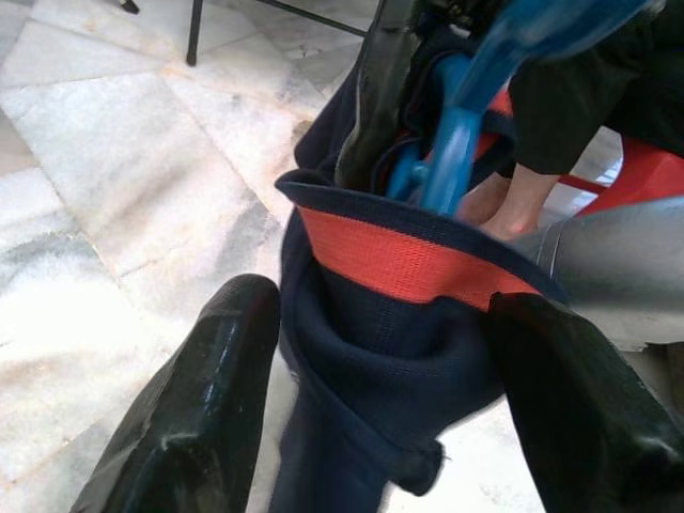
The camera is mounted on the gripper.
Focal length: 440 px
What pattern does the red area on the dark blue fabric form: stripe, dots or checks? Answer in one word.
Stripe

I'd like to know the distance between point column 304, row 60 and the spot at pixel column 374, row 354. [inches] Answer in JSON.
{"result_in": 47.4}

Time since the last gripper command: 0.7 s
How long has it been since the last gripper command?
It has been 0.7 s since the last gripper command.

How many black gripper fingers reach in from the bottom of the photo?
Two black gripper fingers reach in from the bottom.

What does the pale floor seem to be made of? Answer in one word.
Marble

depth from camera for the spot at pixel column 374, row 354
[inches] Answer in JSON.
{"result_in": 3.8}

